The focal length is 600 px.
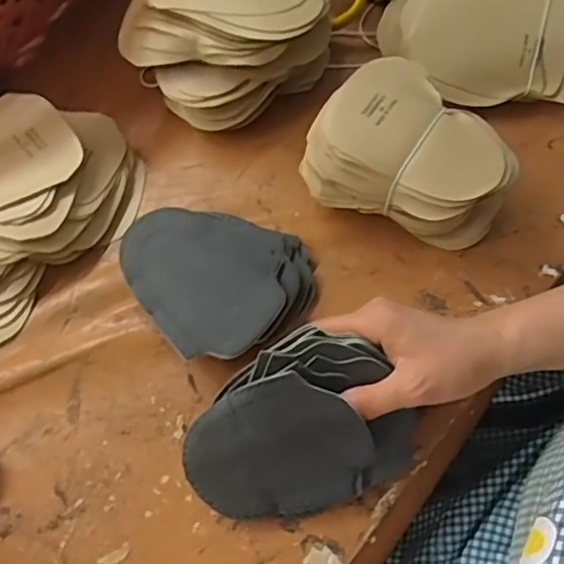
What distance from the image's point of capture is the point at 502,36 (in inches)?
19.29

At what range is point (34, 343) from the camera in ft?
1.51

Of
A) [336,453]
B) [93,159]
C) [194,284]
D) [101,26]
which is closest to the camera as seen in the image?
[336,453]

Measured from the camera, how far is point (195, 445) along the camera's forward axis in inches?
15.20

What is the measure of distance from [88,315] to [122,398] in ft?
0.24

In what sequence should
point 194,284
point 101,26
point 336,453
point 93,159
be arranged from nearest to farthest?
point 336,453 → point 194,284 → point 93,159 → point 101,26

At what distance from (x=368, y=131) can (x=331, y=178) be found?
4.2 cm

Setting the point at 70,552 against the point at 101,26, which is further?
the point at 101,26

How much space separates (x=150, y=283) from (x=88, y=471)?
0.455 ft

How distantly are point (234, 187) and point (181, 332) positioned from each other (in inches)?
5.65

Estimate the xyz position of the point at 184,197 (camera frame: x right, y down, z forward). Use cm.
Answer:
(-8.0, -7.0, 50.9)

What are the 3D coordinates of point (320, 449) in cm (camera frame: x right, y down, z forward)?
(2.5, 10.8, 38.2)

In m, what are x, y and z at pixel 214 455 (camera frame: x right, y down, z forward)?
(-0.043, 0.112, 0.387)

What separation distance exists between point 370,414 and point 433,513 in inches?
6.76

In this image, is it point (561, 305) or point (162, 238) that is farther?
point (162, 238)

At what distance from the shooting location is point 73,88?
570 millimetres

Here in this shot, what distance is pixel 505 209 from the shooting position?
471 mm

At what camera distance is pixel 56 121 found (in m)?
0.49

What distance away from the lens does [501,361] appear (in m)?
0.38

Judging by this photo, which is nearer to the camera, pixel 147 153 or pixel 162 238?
pixel 162 238

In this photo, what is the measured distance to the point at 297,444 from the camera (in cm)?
38.4

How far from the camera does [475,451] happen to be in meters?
0.51

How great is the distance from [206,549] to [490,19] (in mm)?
461
